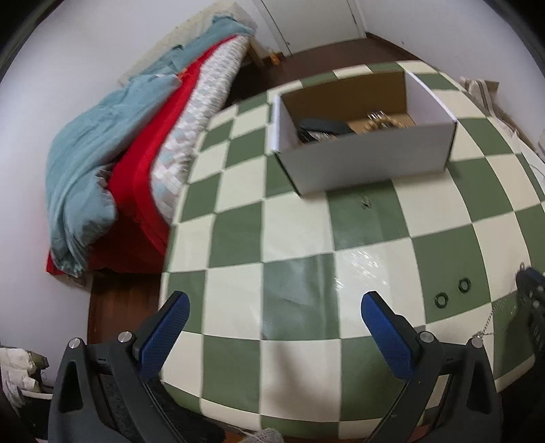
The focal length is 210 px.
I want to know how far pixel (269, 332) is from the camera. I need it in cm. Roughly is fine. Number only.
18

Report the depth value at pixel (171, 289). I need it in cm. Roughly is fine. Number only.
25

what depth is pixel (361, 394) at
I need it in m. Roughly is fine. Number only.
0.12

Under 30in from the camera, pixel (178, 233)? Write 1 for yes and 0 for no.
1

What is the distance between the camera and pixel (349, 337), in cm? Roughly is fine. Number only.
15

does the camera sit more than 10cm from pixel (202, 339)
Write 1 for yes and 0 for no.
1

